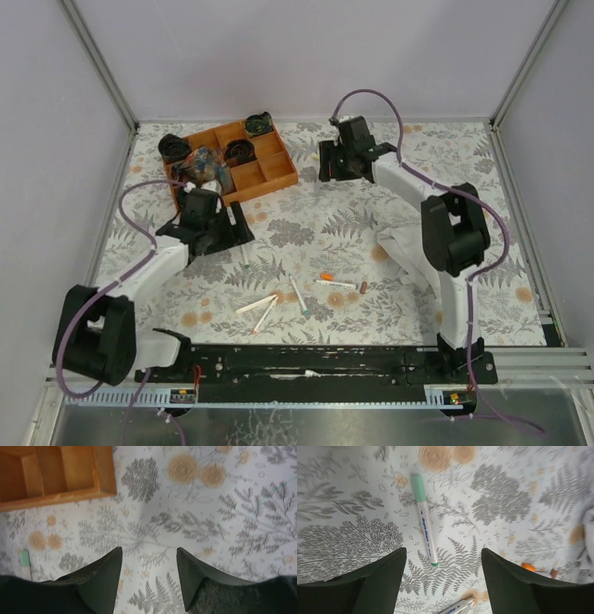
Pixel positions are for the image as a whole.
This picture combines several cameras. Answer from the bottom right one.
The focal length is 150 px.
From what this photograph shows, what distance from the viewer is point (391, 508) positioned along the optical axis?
7.11 inches

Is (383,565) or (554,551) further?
(554,551)

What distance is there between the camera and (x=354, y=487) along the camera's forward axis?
0.527 feet

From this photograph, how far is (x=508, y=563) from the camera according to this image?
0.334 feet

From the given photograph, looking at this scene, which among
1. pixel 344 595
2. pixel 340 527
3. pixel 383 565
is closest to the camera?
pixel 344 595

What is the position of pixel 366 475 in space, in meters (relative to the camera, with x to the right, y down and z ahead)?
(-0.086, -0.060, 0.162)

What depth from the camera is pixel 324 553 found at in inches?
6.54

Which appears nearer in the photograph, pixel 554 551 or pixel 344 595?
pixel 344 595

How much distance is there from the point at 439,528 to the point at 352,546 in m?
0.109

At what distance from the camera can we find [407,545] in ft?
0.656

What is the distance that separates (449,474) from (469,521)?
2.91 inches

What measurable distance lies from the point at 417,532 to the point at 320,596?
6.01 inches

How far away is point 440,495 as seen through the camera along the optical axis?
199mm

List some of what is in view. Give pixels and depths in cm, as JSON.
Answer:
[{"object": "mint green cap", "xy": [418, 486], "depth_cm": 17.8}, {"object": "capped pen", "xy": [425, 521], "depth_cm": 19.4}]

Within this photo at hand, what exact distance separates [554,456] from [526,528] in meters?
0.130

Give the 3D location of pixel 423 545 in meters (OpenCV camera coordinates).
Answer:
(-0.031, 0.019, 0.208)

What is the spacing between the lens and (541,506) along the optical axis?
10.89 inches

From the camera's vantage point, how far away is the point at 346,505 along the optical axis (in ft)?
0.531
